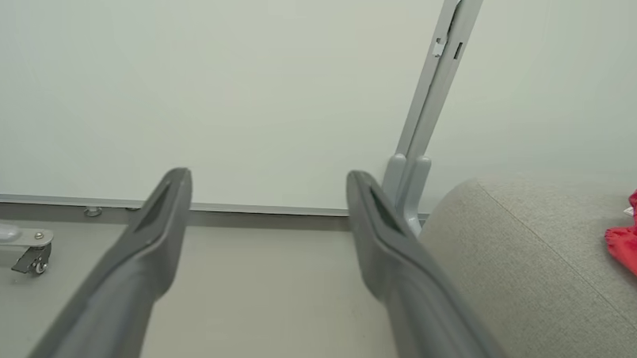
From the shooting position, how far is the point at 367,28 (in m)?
0.75

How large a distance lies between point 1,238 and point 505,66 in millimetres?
1042

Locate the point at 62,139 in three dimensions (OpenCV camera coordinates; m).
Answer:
(-0.488, -0.076, 0.681)

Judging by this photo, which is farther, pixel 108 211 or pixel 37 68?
pixel 108 211

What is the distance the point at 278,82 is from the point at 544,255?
504 millimetres

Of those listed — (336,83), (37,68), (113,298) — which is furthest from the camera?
(336,83)

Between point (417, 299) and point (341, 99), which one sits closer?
point (417, 299)

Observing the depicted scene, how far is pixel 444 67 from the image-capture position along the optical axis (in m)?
0.84

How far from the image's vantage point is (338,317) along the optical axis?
0.77 m

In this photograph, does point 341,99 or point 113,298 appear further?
point 341,99

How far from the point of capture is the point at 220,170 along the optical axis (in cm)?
81.0

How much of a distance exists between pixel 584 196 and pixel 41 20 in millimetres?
881

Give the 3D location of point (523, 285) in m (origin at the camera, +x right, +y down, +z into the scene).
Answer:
(0.244, 0.127, 0.511)

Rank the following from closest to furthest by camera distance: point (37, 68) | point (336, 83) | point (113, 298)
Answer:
point (113, 298)
point (37, 68)
point (336, 83)

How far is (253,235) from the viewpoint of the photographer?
2.996 feet

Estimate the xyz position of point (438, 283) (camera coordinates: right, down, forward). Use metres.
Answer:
(0.022, 0.019, 0.076)

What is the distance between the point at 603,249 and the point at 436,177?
48.7 cm

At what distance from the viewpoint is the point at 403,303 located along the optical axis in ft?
0.25

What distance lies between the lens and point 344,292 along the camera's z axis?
2.704ft

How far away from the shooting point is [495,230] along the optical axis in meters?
0.57

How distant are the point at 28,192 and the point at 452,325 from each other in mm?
888

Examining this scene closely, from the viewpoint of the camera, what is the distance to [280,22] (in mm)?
694

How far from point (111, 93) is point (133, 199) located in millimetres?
237
